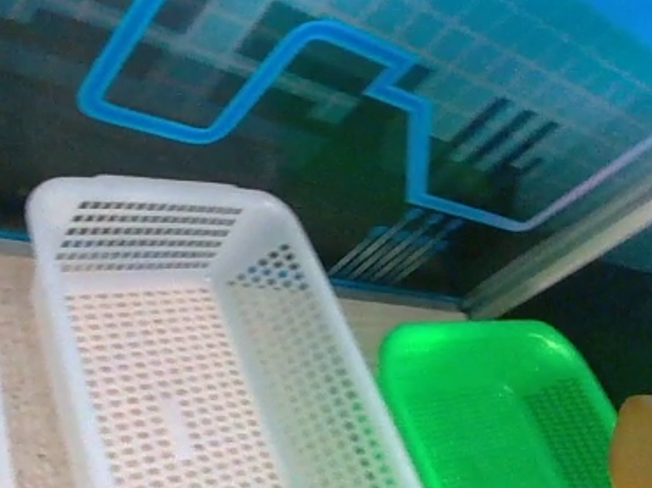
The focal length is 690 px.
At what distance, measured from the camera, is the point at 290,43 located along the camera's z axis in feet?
1.631

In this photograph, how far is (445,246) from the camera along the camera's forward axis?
85.5cm

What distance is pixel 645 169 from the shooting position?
2.703 ft

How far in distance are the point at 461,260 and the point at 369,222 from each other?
0.653 feet

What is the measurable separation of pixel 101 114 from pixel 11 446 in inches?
9.62

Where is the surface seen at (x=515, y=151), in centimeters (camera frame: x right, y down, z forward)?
(19.4, -9.6, 72.1)

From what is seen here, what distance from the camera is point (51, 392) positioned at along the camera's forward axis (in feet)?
1.659

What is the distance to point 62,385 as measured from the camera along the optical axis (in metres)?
0.453

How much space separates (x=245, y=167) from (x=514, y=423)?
0.493m

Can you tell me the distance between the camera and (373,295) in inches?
34.57

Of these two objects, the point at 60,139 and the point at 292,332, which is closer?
the point at 60,139

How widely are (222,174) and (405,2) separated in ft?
0.717

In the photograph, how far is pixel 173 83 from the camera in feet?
1.620

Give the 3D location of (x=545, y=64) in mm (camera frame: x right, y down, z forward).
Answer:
(193, -160, 611)

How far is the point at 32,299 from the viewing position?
0.521 metres

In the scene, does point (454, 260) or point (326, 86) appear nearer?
point (326, 86)

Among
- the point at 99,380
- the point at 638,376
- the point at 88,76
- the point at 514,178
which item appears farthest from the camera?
the point at 638,376

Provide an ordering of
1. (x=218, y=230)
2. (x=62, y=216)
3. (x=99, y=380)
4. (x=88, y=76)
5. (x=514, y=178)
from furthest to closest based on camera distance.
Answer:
(x=514, y=178) → (x=218, y=230) → (x=99, y=380) → (x=62, y=216) → (x=88, y=76)

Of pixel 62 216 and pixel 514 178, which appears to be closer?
pixel 62 216

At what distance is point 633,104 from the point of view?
708 millimetres

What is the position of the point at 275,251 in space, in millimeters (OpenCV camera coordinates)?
(-47, 6, 625)

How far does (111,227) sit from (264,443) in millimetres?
231

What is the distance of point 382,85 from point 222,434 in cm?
32.3
